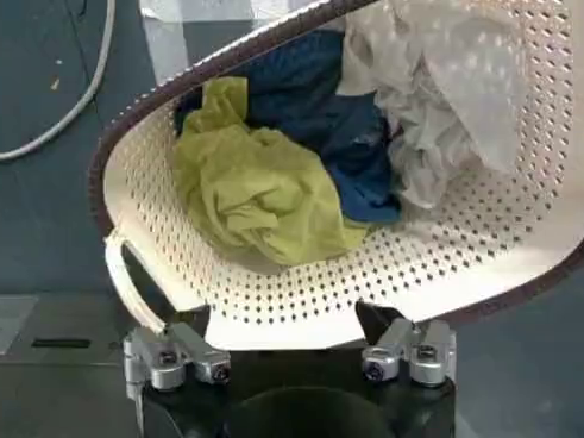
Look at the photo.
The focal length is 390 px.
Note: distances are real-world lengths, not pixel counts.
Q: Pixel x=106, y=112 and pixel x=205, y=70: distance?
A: 318 millimeters
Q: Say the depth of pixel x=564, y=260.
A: 373 millimeters
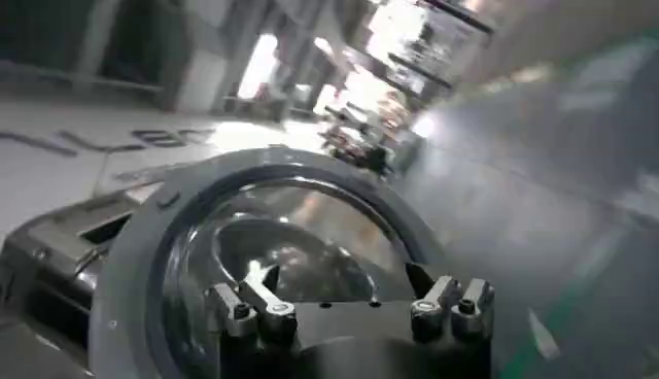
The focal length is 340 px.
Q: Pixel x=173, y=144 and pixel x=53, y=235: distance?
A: 3507 millimeters
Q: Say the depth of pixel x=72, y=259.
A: 591 millimeters
